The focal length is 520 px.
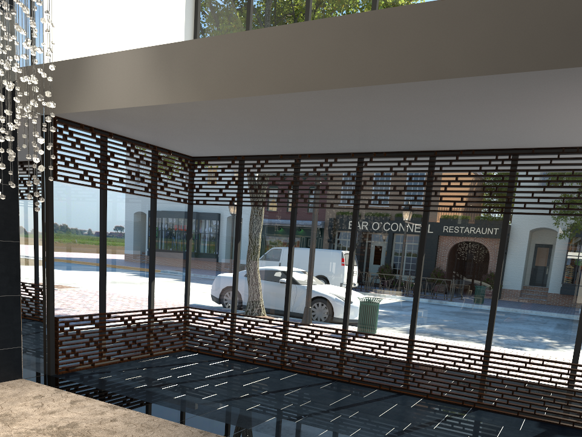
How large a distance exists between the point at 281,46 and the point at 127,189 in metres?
3.14

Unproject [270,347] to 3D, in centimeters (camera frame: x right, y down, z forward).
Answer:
(-29, 172, 691)

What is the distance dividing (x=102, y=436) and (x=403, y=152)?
4.42 metres

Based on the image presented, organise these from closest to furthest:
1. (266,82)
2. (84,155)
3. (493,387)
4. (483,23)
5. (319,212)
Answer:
(483,23) → (266,82) → (493,387) → (84,155) → (319,212)

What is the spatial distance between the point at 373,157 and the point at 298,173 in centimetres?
105

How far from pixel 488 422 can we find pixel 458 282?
159 centimetres

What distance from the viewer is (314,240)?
6.82 metres

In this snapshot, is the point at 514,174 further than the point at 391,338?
No

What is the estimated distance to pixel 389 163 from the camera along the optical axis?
640 cm

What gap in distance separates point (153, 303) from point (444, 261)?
153 inches

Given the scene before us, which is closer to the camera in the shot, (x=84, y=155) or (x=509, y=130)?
(x=509, y=130)

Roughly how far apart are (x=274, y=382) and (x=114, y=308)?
2286 mm

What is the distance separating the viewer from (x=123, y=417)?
4.43 metres

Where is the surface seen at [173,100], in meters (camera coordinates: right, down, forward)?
(-1.04, -1.01, 5.03)

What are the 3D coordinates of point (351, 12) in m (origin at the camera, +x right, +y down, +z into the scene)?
(0.71, -2.33, 6.86)

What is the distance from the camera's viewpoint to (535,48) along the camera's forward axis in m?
3.57

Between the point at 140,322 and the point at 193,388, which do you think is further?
the point at 140,322

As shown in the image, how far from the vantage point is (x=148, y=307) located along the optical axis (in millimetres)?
7126

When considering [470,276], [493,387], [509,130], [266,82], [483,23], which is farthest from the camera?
[470,276]

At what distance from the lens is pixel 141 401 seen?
4.97 m

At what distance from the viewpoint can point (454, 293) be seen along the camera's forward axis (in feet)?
19.3

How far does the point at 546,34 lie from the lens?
3.55m

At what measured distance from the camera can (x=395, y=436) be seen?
4438 mm
